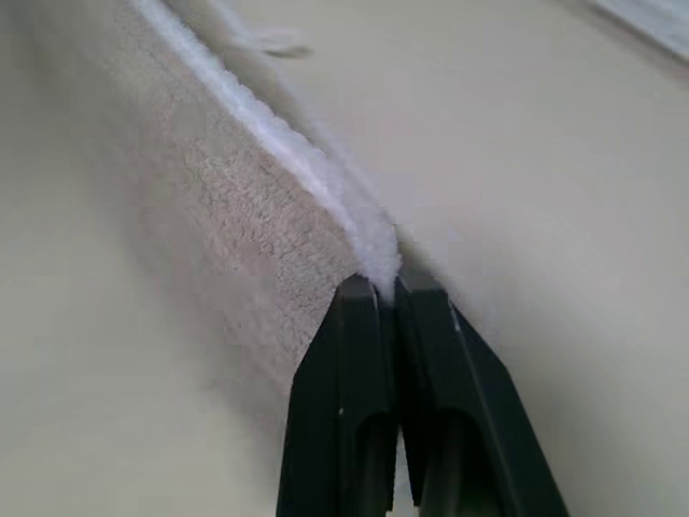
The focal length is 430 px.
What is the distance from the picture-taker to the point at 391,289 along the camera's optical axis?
0.082 metres

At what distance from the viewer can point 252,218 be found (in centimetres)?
10.9

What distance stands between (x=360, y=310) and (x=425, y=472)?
0.027m

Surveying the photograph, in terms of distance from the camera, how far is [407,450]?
68mm

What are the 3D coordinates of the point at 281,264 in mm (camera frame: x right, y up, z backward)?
(-14, -2, -105)

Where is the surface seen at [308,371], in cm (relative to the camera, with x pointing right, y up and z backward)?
(-0.5, -1.8, -6.6)

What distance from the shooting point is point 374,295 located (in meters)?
0.078

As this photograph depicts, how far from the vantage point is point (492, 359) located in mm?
66

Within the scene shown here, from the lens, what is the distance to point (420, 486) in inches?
2.56

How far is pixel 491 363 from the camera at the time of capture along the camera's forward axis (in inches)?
2.57

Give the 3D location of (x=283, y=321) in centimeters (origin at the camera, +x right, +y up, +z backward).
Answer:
(-1.4, -1.6, -10.8)

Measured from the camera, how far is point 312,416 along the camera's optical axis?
0.061m

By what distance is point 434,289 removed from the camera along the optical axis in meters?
0.077
